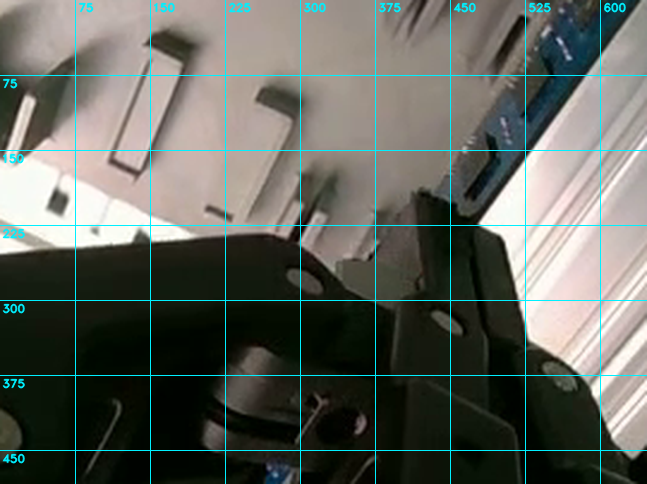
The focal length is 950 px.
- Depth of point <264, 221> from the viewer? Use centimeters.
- 41.0 cm.
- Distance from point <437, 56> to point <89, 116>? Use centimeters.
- 14.3 cm.
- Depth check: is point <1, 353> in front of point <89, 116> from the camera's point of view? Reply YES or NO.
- YES.
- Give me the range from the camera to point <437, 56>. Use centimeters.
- 37.4 cm.
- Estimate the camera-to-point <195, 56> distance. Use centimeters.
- 38.4 cm.
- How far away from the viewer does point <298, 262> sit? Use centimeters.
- 12.1 cm.
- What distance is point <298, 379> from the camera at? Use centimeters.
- 11.3 cm.
